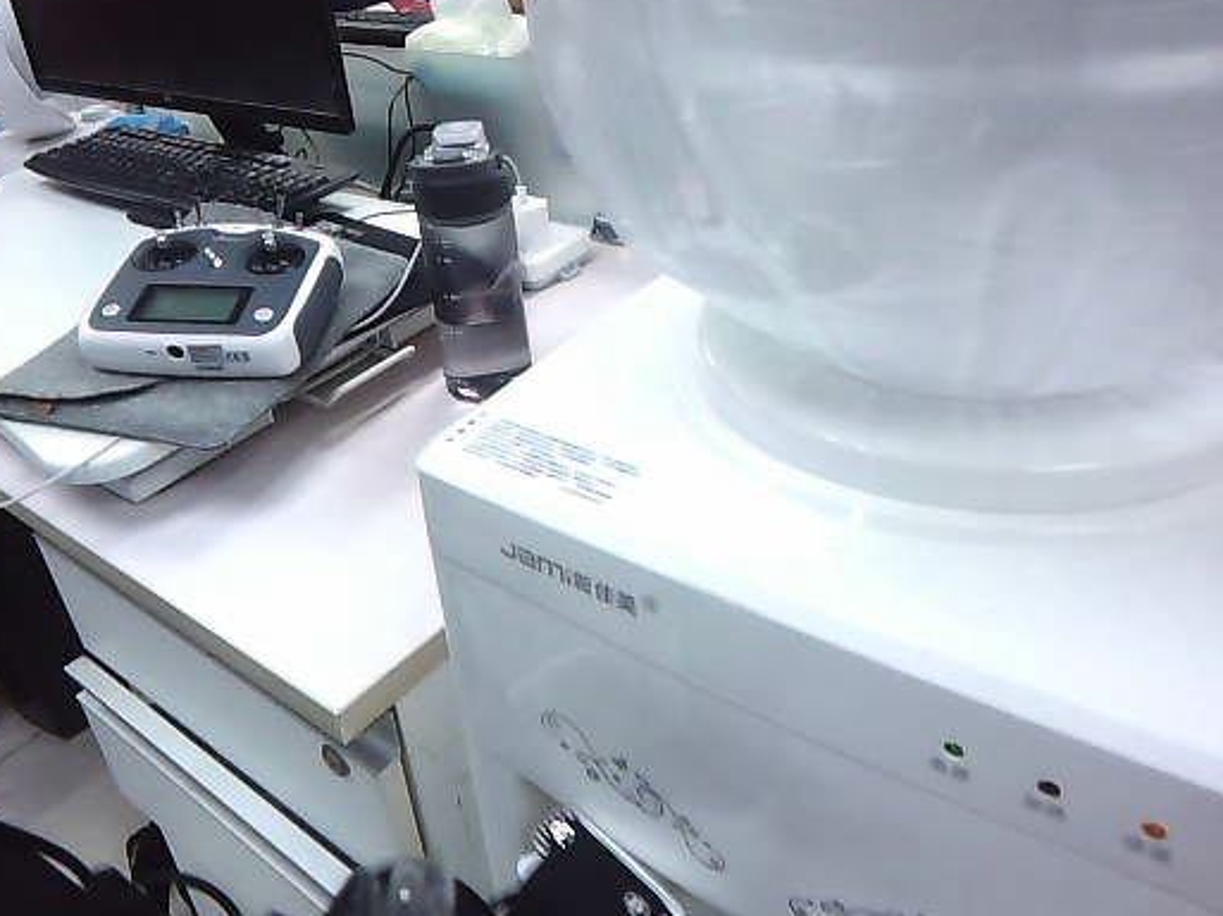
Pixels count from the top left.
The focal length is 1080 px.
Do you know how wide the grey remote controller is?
6.9 in
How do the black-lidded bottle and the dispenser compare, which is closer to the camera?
The dispenser
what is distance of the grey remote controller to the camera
31.0 in
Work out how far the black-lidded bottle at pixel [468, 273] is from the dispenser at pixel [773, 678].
20.2 in
